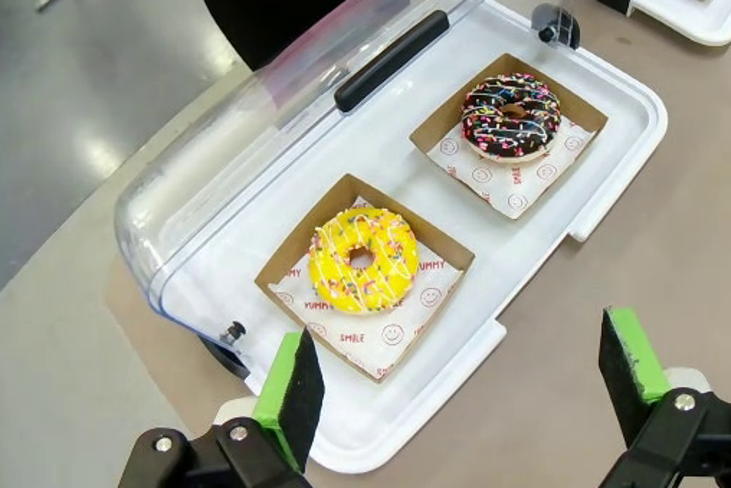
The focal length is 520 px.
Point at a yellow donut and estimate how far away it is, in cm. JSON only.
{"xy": [353, 290], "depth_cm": 40.9}
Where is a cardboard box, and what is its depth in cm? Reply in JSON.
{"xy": [350, 189], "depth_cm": 46.2}
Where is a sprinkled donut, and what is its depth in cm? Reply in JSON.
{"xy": [510, 120], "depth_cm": 47.1}
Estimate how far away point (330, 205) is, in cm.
45.4
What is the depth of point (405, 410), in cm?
37.1
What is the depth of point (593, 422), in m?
0.376
